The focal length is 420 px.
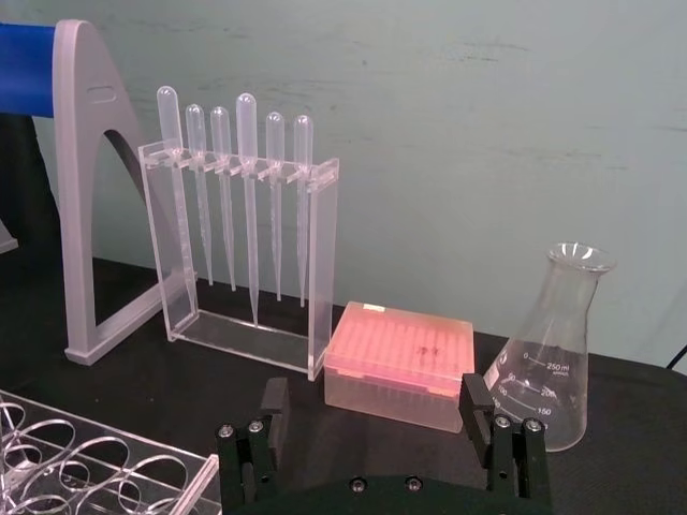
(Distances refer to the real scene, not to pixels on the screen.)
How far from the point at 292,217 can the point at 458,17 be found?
410 mm

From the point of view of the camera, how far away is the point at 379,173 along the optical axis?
28.20 inches

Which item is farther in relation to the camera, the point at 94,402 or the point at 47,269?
the point at 47,269

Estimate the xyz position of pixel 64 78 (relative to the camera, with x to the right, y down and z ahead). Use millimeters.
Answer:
(-208, -135, 314)

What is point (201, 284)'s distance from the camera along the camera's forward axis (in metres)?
0.516

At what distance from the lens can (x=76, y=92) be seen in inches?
12.59

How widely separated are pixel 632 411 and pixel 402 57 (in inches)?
21.08

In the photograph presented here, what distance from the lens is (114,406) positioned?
344 millimetres

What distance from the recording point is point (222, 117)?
0.318 meters

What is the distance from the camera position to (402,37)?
61.8 centimetres

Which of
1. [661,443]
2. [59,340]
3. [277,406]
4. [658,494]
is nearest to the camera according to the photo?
[277,406]

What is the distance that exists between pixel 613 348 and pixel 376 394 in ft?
1.969

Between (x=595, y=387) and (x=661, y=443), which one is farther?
(x=595, y=387)

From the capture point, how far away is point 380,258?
2.572 feet

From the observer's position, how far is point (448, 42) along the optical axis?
604 mm

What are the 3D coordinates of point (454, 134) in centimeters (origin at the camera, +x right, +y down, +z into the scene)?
(17.4, -19.3, 65.7)

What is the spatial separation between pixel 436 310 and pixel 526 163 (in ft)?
1.009

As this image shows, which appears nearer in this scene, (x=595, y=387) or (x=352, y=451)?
(x=352, y=451)

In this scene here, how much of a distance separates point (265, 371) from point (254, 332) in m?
0.057

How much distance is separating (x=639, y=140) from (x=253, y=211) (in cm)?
56.4

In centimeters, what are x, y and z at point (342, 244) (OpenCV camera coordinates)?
(0.1, -2.7, 79.3)

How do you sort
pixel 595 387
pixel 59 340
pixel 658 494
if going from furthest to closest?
pixel 59 340 → pixel 595 387 → pixel 658 494

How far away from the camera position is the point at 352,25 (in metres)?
0.630
